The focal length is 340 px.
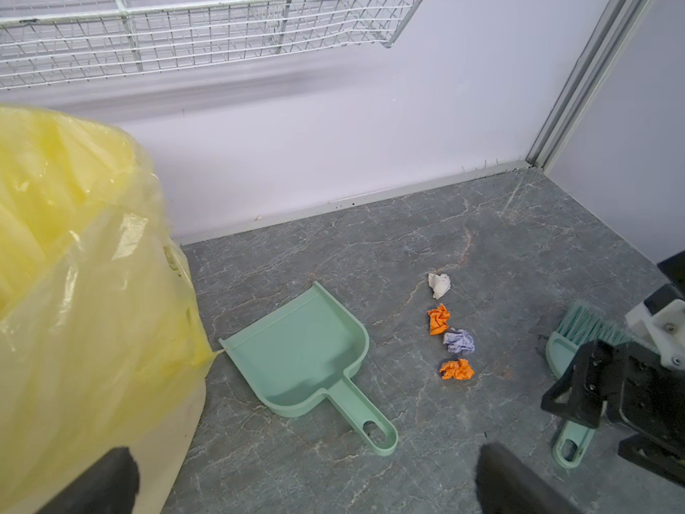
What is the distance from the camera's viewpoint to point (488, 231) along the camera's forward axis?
567 mm

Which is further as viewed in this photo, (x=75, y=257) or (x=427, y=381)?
(x=427, y=381)

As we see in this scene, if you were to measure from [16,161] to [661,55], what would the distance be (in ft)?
2.55

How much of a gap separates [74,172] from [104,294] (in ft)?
0.38

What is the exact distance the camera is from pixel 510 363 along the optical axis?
42.3cm

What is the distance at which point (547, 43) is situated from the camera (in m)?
0.58

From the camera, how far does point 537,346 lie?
1.451 ft

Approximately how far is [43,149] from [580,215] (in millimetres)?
700

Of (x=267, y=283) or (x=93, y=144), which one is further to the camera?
(x=267, y=283)

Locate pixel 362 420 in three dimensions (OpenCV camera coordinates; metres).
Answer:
(0.017, 0.145, 0.327)

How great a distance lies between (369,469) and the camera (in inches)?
12.97

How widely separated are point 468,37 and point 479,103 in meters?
0.11

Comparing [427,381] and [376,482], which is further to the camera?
[427,381]

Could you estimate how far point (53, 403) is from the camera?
0.12 metres

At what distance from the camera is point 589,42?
24.23 inches

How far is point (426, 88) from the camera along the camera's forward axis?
1.786 feet

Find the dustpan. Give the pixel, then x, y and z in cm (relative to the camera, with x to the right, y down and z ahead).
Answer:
(300, 352), at (-5.2, 10.5, 39.7)

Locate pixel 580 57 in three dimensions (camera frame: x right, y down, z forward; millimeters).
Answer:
(379, -301, 630)
